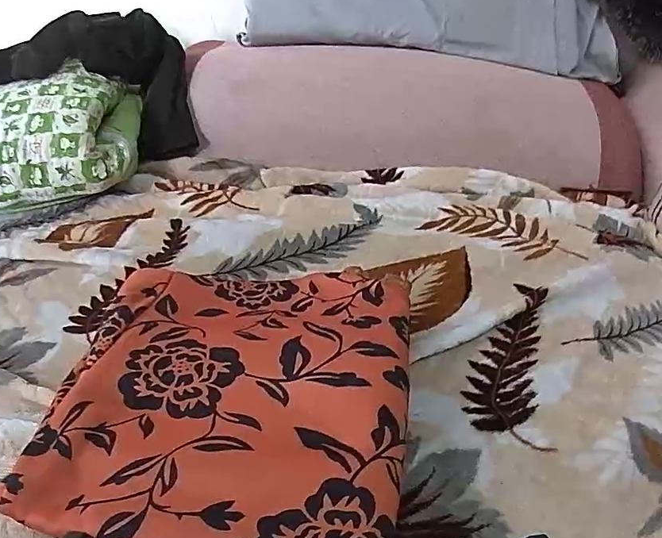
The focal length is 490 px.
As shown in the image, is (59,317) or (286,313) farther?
(59,317)

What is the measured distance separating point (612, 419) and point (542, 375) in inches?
2.82

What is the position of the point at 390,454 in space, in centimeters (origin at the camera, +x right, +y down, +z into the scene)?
(3.5, 10.4, 26.3)

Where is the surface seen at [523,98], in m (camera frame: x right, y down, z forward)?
(0.293, -0.278, 0.690)

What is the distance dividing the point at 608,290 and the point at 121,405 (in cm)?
49.9

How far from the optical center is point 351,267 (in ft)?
1.69

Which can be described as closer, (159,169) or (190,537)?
(190,537)

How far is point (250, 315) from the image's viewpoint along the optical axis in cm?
37.0

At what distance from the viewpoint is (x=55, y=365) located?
38.2cm

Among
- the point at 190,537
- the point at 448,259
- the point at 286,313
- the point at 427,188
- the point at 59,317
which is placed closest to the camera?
the point at 190,537

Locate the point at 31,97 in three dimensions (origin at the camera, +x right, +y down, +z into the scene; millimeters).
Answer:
(-431, -286, 606)

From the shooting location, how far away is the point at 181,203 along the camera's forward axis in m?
0.64

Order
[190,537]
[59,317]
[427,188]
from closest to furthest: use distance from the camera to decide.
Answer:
[190,537] < [59,317] < [427,188]

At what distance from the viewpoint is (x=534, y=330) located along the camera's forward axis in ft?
1.43

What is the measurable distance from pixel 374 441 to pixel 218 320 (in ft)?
0.51

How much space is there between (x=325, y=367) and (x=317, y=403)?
0.03 metres

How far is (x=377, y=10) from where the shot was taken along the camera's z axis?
2.392 ft

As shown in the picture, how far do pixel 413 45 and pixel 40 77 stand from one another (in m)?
0.59

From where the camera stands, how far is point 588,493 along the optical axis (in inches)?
10.89

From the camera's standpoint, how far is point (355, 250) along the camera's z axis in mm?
546

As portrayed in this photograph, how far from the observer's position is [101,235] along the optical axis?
1.874 feet

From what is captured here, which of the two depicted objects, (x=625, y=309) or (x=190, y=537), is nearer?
(x=190, y=537)

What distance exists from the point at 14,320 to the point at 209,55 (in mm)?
539
